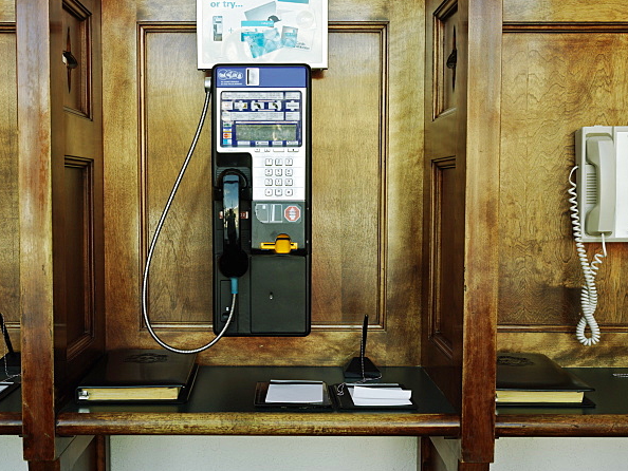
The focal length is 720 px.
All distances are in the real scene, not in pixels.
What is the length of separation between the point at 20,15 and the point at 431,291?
1211 millimetres

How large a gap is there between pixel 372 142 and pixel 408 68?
9.0 inches

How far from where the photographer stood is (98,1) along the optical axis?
197cm

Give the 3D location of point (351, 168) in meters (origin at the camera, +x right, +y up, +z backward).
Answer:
(0.11, 0.19, -2.07)

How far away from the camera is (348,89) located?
6.74 feet

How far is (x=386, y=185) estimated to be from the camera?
2.07 meters

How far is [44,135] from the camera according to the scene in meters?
1.48

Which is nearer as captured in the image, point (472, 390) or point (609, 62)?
point (472, 390)

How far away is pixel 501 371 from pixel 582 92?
82 centimetres

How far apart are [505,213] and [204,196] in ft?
2.83

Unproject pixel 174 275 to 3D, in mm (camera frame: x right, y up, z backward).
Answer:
(-405, -115, -2077)

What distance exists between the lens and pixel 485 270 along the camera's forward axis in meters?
1.53

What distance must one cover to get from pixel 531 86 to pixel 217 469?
1.46 meters

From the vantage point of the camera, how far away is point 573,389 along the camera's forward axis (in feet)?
5.62

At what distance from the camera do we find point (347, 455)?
2.21m

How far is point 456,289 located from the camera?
63.9 inches

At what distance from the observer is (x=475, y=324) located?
5.04 ft

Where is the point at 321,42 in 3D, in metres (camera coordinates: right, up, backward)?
(0.02, 0.54, -2.01)

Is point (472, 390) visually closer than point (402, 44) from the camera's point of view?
Yes

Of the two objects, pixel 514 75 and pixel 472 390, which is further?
pixel 514 75

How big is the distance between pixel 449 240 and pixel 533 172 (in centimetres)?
50
